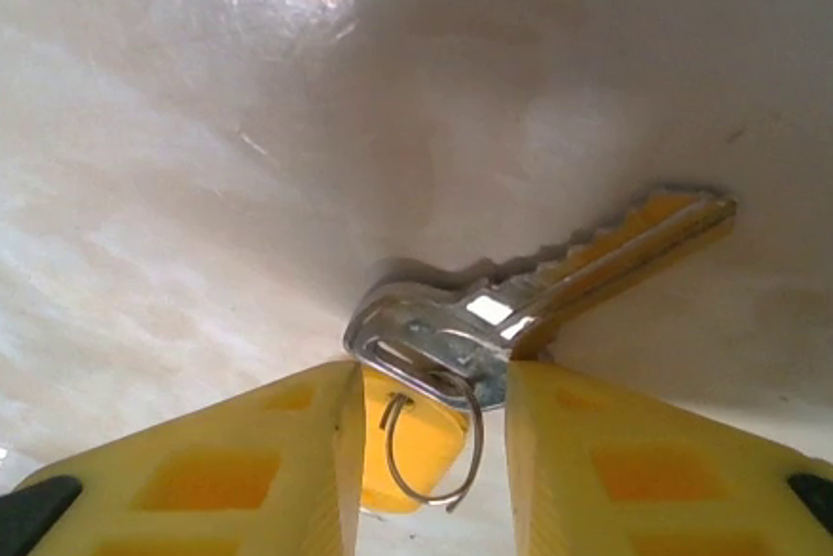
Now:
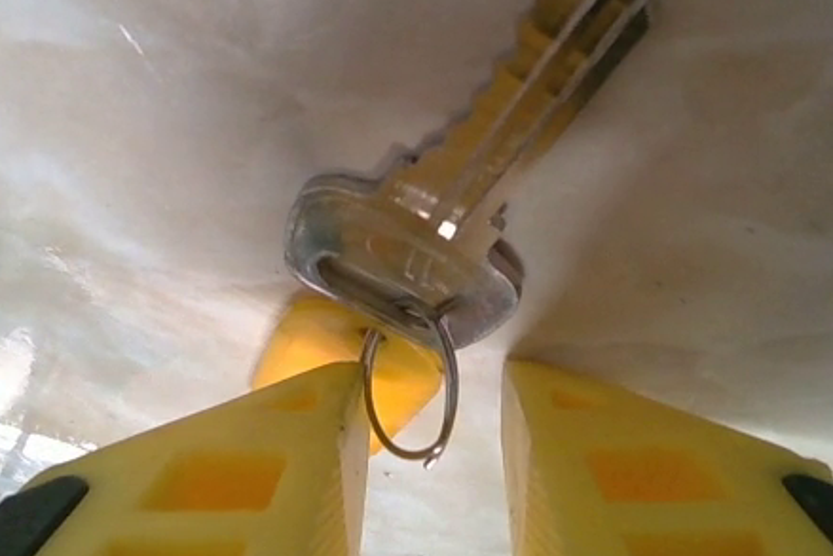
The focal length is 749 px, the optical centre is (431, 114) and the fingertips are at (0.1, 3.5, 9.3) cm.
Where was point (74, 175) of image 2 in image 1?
[207, 281]
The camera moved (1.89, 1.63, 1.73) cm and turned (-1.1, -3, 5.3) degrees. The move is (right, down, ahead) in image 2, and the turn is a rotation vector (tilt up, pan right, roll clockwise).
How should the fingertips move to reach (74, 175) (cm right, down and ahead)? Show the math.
Match in image 1: (207, 281)
Lens distortion: small
Without the rotation = (207, 281) rotated by (1.1, 3, -5.3) degrees = (265, 282)
Parallax in x = 265 − 74 = 191 px
Pixels from centre = 265 − 431 = -166 px
Depth = (focal length × move right − pixels from centre × move ahead) / parallax = (749 × 1.89 − (-166) × 1.73) / 191 = (1415.61 − (-287.18)) / 191 = 1702.79 / 191 = 8.9 cm
Right of the camera = (x − centre x) × depth / focal length = (74 − 431) × 8.9 / 749 = -4.2 cm
Down from the camera = (y − centre y) × depth / focal length = (175 − 114) × 8.9 / 749 = 0.7 cm
From the fingertips = (right, down, depth) − fingertips = (-4.2, 0.7, 8.9) − (0.1, 3.5, 9.3) = (-4.3, -2.8, -0.4) cm
Would closing now pinch that exact spot? no
